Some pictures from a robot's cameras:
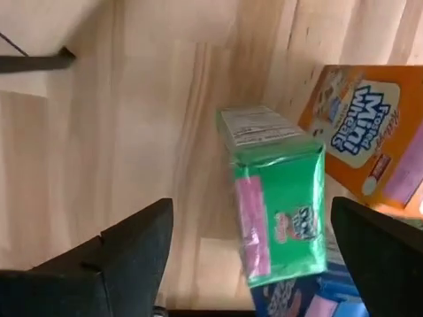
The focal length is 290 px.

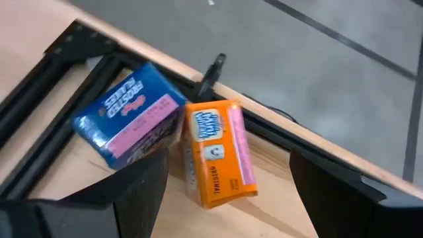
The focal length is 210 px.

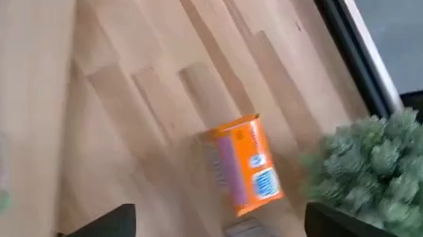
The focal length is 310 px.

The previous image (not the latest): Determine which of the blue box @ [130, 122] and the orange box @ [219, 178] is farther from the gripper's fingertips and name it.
the blue box

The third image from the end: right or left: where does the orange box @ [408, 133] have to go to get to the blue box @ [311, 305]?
left

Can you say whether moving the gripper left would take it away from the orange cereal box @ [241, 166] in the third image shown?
yes

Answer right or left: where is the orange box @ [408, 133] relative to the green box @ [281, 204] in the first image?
right

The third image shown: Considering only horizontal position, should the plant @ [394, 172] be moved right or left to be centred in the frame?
left

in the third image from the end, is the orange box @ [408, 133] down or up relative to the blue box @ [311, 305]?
up

